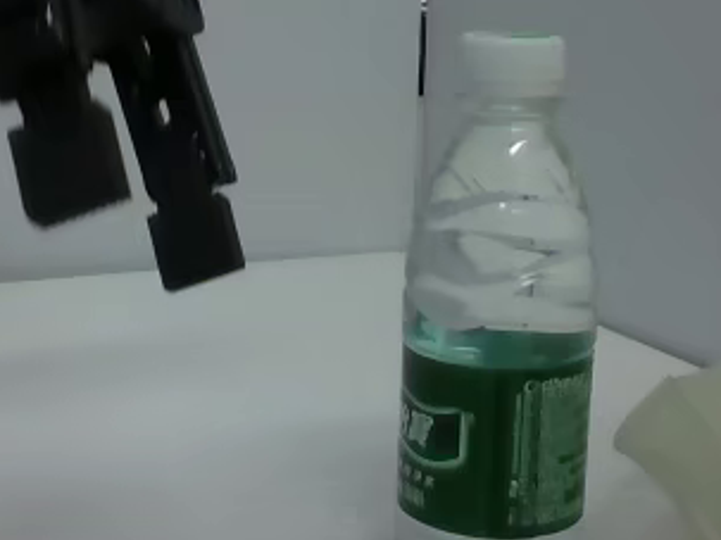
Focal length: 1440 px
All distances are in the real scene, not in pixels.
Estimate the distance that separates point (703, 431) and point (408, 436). Roughly 4.5 inches in a straight line.
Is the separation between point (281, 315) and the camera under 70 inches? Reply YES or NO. YES.
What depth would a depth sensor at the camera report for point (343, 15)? The camera is 35.3 inches from point (343, 15).
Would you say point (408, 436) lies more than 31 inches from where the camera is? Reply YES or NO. NO.
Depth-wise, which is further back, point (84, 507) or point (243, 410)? Point (243, 410).
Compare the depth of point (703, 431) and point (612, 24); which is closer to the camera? Closer: point (703, 431)
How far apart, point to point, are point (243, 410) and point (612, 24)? Around 11.4 inches, point to point.
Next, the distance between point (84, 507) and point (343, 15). Straight line: 17.9 inches.
